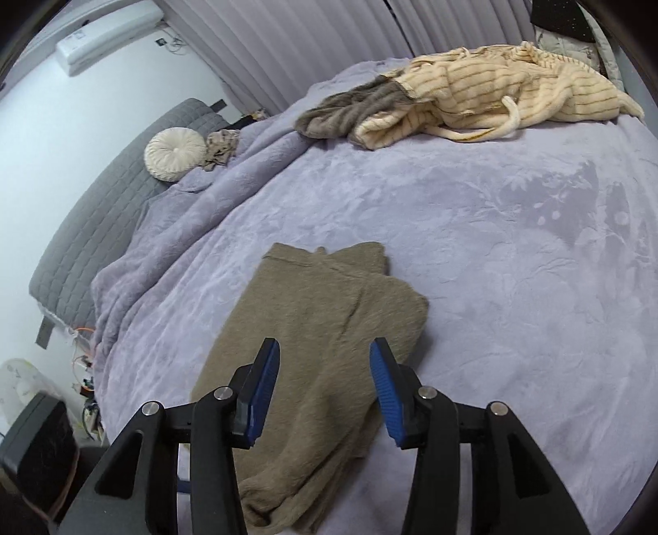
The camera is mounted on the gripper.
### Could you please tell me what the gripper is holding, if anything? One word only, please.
Nothing

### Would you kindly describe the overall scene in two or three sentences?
A bed with a soft lavender cover fills most of the view, with a folded olive-brown cloth near the front and a bundled cream and brown knitted item towards the back. A quilted grey headboard and a small round cream cushion are on the left, with a wall-mounted air conditioner above and grey curtains behind. Black gripper fingers with blue pads reach in from the bottom.

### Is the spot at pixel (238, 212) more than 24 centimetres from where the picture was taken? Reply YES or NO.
YES

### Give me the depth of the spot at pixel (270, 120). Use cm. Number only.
122.7

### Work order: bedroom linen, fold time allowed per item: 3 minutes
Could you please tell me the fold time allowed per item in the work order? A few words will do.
3 minutes per item

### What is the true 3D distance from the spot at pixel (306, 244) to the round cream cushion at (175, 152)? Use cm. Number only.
124.1

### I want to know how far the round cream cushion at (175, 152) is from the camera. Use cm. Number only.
107.9

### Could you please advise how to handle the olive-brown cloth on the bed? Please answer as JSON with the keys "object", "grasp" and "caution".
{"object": "olive-brown folded cloth", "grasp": "pinch a folded edge through all its layers and lift slowly", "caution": "avoid pinching the bed cover underneath"}

